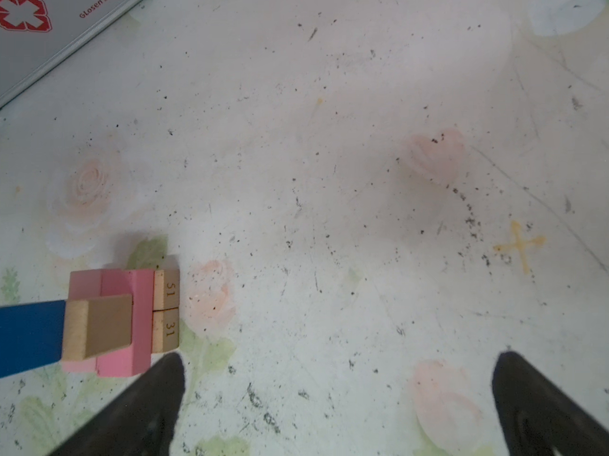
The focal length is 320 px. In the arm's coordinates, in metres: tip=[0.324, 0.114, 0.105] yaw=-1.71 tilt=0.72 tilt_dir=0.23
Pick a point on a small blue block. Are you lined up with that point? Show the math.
Small blue block: at (7, 338)
Spot straight below the gripper: (385, 314)
Offset right in the picture ≈ -0.167 m
Offset up in the picture ≈ -0.004 m
Picture right, in the arm's axes = (cos(yaw), sin(yaw)) = (cos(-1.71), sin(-1.71)) = (-0.139, -0.990)
Picture up, in the arm's axes = (-sin(yaw), cos(yaw)) = (0.990, -0.139)
Move = offset right * picture right + offset up * picture up = -0.167 * (-0.139, -0.990) + (-0.004) * (0.990, -0.139) = (0.019, 0.166) m
New position = tip + move = (0.324, 0.114) + (0.019, 0.166) = (0.343, 0.280) m
Length of the move = sqrt(0.019^2 + 0.166^2) = 0.167 m
Lined up (within 0.02 m)? 0.167 >= 0.02, so no
